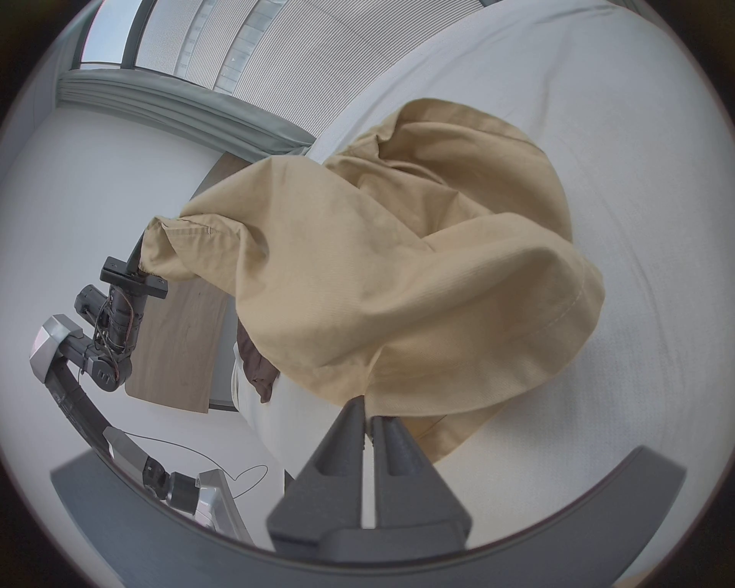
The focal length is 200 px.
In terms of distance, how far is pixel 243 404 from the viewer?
0.585 meters

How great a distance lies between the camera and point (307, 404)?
0.877ft

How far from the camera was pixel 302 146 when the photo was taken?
1036 millimetres

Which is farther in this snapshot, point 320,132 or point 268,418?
point 320,132

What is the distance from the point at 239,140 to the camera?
34.12 inches

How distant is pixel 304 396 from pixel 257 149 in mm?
1357

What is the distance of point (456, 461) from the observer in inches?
4.29

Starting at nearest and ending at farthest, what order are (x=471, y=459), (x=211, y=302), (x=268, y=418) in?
(x=471, y=459), (x=268, y=418), (x=211, y=302)

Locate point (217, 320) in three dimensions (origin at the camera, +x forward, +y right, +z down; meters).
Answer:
(0.763, -0.675, 0.115)

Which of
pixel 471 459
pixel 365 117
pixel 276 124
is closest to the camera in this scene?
pixel 471 459

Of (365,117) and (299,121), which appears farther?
(299,121)

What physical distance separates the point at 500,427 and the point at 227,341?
986mm

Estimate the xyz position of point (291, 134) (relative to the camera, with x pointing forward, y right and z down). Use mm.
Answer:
(956, -458, -968)

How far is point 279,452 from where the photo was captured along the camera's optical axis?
0.294 meters

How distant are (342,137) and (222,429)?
121.5 cm

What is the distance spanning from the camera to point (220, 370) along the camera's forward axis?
2.343 ft

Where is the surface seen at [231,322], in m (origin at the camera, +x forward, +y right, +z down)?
(0.804, -0.622, 0.127)

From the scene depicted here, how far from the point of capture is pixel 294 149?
1031 mm

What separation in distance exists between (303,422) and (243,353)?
33.3cm

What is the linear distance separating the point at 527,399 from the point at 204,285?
1083 millimetres

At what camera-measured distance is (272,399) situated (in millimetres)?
370

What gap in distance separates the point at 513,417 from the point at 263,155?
145.6 cm

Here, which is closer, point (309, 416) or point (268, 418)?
point (309, 416)
